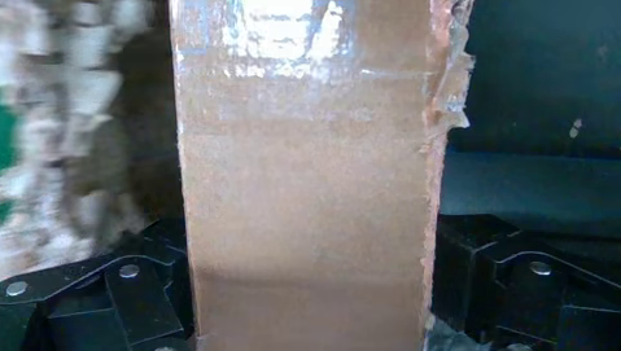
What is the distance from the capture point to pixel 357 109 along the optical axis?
115 millimetres

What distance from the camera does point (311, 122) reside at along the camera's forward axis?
116 mm

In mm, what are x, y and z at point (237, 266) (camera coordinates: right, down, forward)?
(-16, 20, 125)

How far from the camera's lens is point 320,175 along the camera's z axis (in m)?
0.119

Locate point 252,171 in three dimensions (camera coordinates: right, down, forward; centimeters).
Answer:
(-1.3, -0.1, 11.9)

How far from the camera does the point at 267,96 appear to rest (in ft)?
0.377

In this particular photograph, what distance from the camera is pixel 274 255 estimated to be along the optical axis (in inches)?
4.87

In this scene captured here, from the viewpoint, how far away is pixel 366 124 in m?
0.115

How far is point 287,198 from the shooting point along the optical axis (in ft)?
0.394

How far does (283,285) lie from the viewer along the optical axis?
12.5cm

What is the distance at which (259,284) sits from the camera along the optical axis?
126 millimetres
